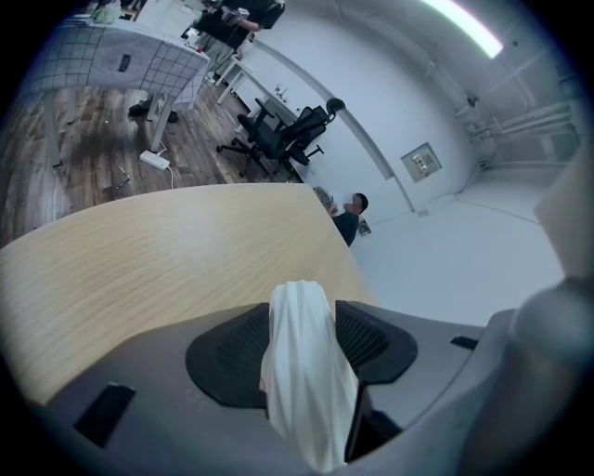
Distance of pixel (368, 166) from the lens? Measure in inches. Around 78.9 inches.
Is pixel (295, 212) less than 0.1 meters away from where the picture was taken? no
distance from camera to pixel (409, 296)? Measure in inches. Roughly 33.9 inches.
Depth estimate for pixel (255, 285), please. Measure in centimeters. Close to 12.9 centimeters.
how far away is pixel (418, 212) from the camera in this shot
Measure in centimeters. The depth is 181.3 centimeters.
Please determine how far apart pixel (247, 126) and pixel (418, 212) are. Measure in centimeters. About 255.1 centimeters apart.
